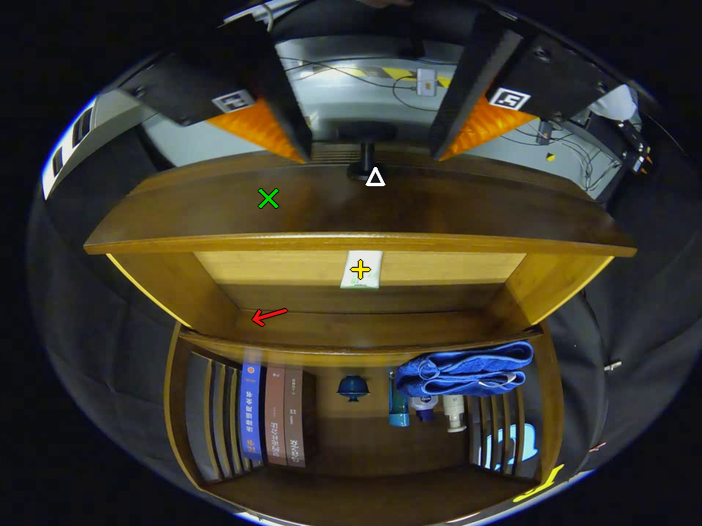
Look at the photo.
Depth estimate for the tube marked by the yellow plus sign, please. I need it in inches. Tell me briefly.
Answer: Approximately 12.0 inches.
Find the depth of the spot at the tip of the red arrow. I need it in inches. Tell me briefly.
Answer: Close to 16.4 inches.
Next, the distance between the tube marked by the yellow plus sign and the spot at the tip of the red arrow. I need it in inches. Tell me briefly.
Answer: 10.0 inches
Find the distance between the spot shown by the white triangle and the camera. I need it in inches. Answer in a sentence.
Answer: It's roughly 5.9 inches from the lens.
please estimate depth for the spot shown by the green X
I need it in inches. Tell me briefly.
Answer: About 5.6 inches.
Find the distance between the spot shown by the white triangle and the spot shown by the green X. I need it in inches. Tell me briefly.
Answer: Roughly 2.8 inches.
